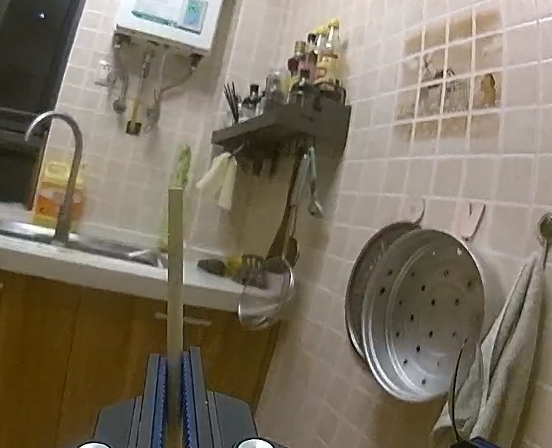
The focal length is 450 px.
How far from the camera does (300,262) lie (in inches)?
44.78

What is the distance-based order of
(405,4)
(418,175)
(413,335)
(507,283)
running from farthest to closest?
1. (405,4)
2. (418,175)
3. (413,335)
4. (507,283)

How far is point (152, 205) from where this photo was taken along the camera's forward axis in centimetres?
154.5

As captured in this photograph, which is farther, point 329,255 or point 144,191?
point 144,191

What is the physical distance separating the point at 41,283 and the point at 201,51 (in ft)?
3.161

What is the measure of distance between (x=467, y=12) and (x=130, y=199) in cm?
122.2

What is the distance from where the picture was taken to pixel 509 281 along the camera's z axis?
22.91 inches

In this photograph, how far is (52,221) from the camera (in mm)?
1313

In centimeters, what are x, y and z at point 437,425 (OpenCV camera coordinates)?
(22.3, 25.1, 51.8)

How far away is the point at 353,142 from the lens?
103.7cm

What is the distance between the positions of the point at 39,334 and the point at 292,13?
1323mm

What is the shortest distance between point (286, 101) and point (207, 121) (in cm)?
63.3

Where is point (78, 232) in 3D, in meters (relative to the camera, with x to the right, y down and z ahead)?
(-0.667, 0.022, 1.418)

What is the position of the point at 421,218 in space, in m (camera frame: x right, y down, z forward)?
(0.264, -0.013, 0.783)

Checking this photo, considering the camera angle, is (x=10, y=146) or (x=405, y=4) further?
(x=10, y=146)

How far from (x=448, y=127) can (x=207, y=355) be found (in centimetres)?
75.7

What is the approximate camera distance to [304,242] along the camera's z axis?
3.631ft

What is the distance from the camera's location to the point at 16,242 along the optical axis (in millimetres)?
917

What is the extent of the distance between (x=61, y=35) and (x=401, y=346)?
1.478m

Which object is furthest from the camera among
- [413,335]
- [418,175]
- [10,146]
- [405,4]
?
[10,146]

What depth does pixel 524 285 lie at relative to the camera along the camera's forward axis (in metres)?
0.516

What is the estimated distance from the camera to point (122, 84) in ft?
4.756

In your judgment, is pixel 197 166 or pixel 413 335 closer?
pixel 413 335
